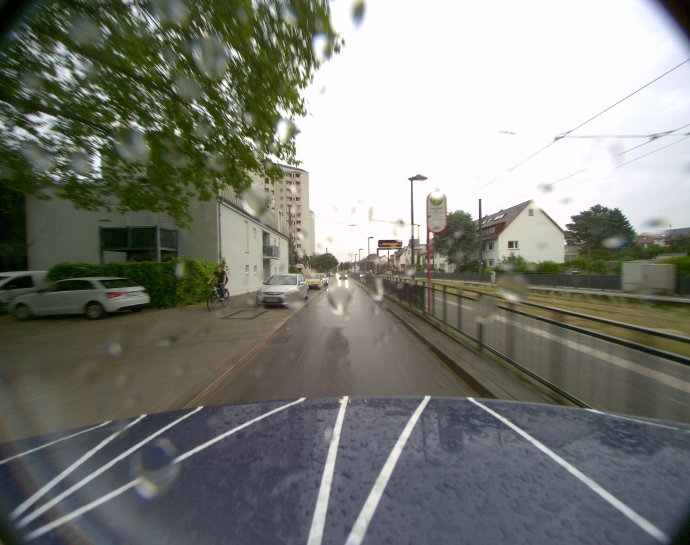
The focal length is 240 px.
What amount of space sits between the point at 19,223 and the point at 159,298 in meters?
11.5

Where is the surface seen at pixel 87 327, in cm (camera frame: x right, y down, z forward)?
(-798, 162, 748)

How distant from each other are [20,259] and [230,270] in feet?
34.9

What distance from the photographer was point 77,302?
792cm

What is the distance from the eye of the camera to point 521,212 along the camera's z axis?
1498 inches

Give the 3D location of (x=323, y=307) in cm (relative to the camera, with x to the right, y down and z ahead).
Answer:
(-109, 151, 1133)

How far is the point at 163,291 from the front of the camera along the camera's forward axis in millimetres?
10267

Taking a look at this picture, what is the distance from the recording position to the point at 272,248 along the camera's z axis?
21002 millimetres

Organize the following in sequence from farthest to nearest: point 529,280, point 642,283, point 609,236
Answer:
point 609,236 > point 529,280 > point 642,283

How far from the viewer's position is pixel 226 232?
1450 centimetres

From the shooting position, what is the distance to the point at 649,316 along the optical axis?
8179mm

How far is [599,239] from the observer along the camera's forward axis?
66206 mm

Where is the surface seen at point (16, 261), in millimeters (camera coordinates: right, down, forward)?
(-17438, -702, 12805)

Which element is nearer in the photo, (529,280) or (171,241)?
(171,241)

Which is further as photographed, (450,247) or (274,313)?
(450,247)

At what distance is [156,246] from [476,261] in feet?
145

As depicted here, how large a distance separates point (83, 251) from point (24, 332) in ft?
28.4

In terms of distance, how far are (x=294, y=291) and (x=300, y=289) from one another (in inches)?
45.7

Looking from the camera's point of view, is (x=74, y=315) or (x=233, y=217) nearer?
(x=74, y=315)

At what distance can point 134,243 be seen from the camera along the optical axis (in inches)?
469

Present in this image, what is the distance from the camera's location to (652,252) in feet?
138

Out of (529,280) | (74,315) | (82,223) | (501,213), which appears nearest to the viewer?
(74,315)

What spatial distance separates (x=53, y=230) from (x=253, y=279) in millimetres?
10764
